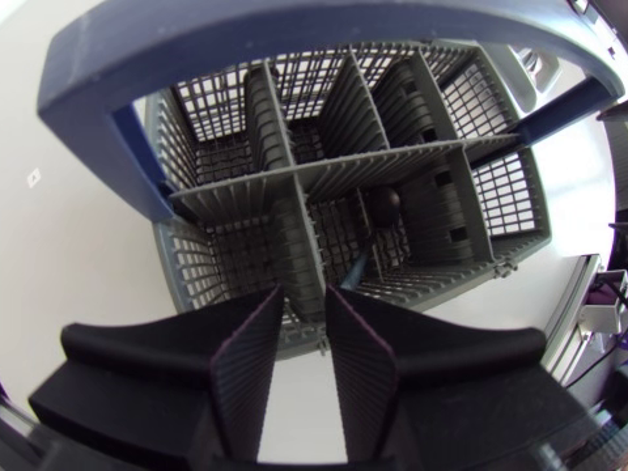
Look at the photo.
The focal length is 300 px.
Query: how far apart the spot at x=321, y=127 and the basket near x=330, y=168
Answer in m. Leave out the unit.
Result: 0.102
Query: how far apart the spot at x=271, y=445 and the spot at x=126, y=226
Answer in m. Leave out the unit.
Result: 0.230
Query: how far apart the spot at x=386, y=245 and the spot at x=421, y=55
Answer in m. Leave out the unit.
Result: 0.147
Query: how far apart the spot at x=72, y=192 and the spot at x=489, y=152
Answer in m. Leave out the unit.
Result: 0.348
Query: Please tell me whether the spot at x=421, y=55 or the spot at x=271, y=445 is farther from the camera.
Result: spot at x=271, y=445
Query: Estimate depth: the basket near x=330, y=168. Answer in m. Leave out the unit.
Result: 0.138
